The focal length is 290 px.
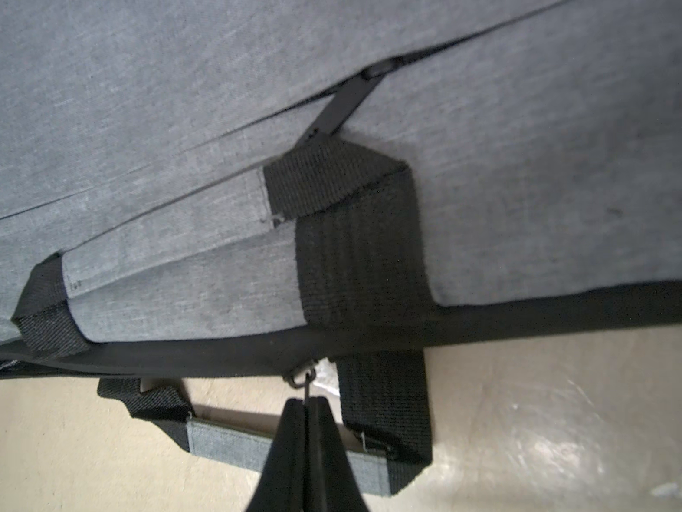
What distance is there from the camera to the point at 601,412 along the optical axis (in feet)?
0.36

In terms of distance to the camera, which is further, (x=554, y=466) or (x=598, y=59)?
(x=554, y=466)

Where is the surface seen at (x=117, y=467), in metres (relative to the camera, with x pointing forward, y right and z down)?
(0.167, -0.140, 0.123)

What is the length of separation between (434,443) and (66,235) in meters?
0.20

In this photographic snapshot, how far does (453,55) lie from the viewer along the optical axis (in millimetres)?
90

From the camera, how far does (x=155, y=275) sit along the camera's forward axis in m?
0.11

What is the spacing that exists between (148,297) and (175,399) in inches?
2.56

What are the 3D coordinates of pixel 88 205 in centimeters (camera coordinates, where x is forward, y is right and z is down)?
(12.7, -12.2, -2.3)

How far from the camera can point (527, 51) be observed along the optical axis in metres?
0.09

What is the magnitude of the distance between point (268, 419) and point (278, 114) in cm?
12.9

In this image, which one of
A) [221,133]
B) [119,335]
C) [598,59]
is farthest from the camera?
[119,335]

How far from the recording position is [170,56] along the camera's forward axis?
114 millimetres

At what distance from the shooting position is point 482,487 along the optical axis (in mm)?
119

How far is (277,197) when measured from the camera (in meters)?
0.10

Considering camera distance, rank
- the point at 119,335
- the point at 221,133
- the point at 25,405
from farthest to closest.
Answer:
1. the point at 25,405
2. the point at 119,335
3. the point at 221,133

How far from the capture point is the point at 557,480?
0.11 metres

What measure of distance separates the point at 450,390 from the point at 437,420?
0.01m

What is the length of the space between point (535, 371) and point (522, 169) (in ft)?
0.23

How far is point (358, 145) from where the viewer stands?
0.301 feet

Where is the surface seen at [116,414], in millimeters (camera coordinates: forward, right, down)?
(168, -141, 93)

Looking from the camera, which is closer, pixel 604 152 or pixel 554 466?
pixel 604 152

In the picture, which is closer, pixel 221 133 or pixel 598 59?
pixel 598 59

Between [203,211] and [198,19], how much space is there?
7.3cm
